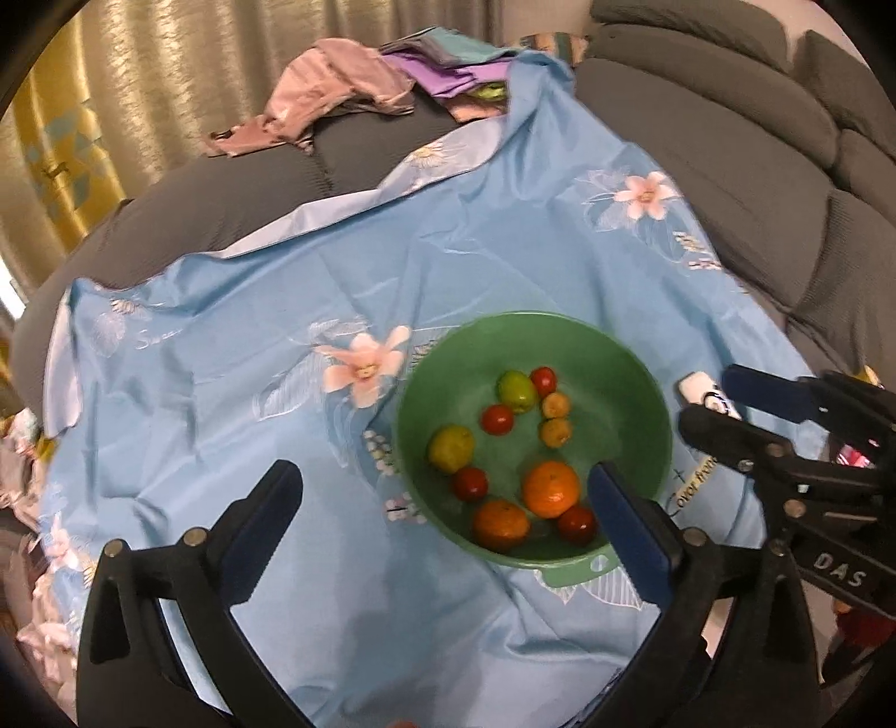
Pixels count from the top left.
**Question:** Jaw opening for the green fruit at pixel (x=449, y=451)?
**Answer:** 4 cm

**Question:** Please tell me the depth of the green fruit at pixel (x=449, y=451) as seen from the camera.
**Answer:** 27 cm

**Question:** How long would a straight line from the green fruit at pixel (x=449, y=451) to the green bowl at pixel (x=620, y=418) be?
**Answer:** 15 cm

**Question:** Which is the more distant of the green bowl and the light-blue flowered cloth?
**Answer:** the light-blue flowered cloth

